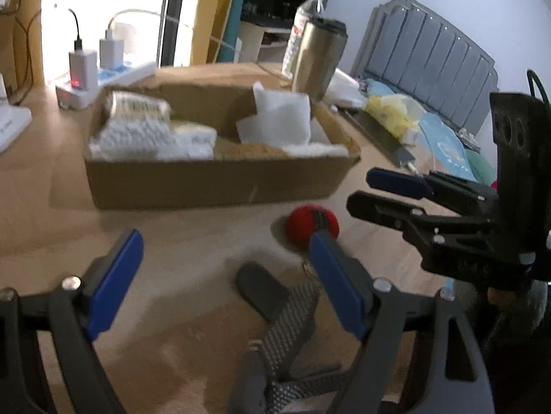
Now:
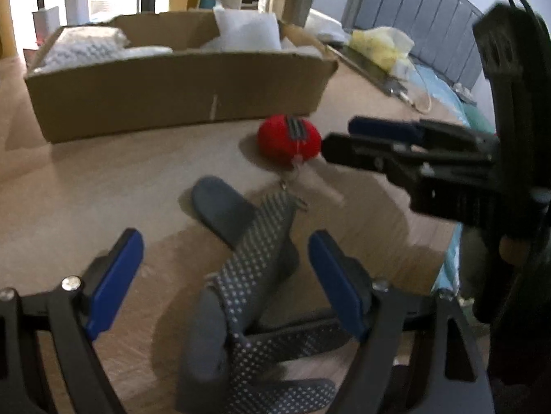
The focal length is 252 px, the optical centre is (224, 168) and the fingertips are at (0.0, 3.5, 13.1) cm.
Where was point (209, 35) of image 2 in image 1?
[247, 112]
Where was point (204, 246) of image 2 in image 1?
[246, 317]
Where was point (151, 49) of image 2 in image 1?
[198, 130]
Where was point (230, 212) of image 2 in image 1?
[267, 292]
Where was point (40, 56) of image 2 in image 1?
[94, 129]
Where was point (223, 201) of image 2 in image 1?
[260, 281]
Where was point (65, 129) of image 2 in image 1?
[117, 202]
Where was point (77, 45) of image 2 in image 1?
[132, 123]
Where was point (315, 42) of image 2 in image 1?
[342, 132]
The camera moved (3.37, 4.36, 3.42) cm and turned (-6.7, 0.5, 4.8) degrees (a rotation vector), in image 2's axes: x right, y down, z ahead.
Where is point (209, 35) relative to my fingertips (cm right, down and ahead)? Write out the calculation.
Match in image 1: (247, 112)
Lens distortion: too large to triangulate
Depth by eye ≈ 26.2 cm
Right of the camera ≈ -1.6 cm
Down from the camera ≈ -15.3 cm
From the fingertips = (right, down, depth) - fingertips = (-1.6, -15.3, 26.2) - (0.0, 3.5, 13.1) = (-1.6, -18.8, 13.1) cm
Between the fingers? no
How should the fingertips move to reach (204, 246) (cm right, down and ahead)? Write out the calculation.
Match in image 1: (246, 317)
Lens distortion: too large to triangulate
Depth by eye ≈ 14.0 cm
Right of the camera = (x - centre x) * depth / focal length = (204 - 224) * 14.0 / 252 = -1.1 cm
Down from the camera = (y - centre y) * depth / focal length = (246 - 168) * 14.0 / 252 = 4.3 cm
From the fingertips = (right, down, depth) - fingertips = (-1.1, 4.3, 14.0) - (0.0, 3.5, 13.1) = (-1.1, 0.8, 0.9) cm
Between the fingers? maybe
